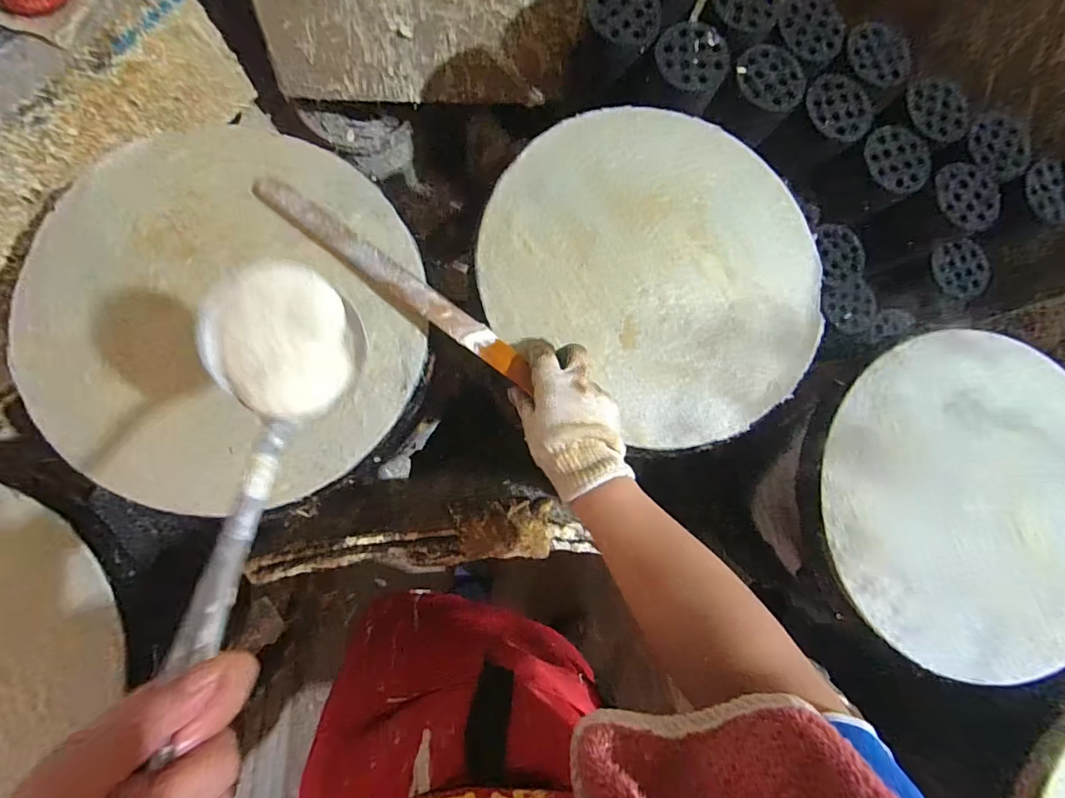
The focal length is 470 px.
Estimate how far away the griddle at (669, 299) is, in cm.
51.4
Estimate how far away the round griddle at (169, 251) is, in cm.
46.7
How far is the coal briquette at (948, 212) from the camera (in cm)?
68.9
